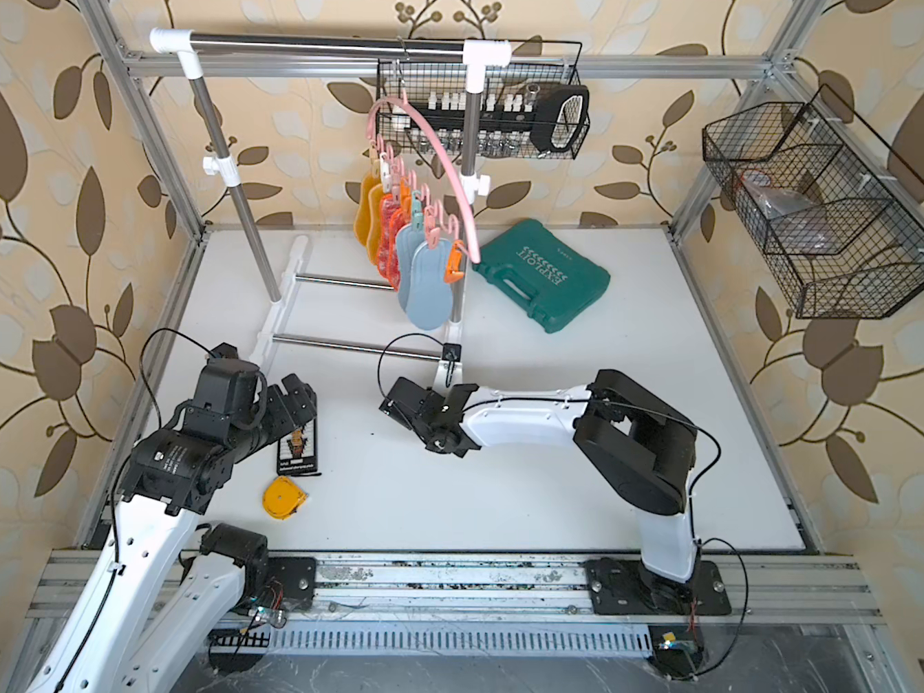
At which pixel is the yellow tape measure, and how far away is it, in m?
(281, 499), 0.824 m
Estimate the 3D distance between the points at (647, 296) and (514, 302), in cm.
29.6
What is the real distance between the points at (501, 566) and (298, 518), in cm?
32.9
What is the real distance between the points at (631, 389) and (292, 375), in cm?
41.9
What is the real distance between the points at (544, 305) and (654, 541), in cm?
50.1
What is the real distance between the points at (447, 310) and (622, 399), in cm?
40.3
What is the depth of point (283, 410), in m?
0.653
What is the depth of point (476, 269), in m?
1.124
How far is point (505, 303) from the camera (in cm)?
107.8
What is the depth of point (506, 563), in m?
0.785
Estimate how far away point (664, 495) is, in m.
0.480
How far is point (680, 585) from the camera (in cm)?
62.9
